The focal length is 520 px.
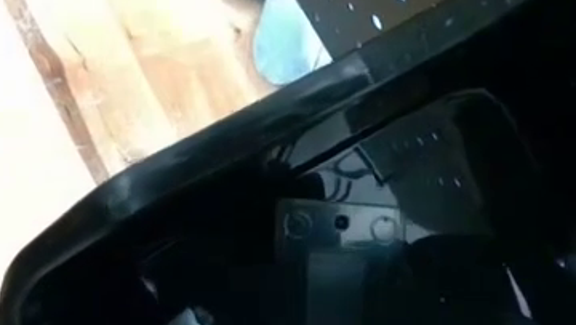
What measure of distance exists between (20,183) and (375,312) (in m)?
0.18

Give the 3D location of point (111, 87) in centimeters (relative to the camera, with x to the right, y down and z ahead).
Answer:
(-8.2, -3.5, 23.9)

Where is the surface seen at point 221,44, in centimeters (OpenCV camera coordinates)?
(-3.5, -6.2, 27.0)

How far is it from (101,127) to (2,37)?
2.25 inches

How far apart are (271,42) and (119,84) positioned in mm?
85

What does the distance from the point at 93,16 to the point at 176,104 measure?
0.06 m

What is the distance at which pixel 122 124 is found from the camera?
9.32 inches

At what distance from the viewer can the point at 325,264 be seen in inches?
3.62

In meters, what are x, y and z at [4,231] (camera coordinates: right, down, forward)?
(-0.114, 0.028, 0.206)

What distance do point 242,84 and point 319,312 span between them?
192 mm

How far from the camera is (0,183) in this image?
210 mm

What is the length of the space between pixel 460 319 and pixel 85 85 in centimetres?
20.9

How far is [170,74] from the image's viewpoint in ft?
0.83

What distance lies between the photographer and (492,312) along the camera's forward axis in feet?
0.23

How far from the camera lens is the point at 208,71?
0.861 ft

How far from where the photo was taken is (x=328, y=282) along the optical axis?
3.60 inches

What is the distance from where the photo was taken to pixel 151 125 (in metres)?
0.24

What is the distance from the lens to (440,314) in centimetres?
7.4
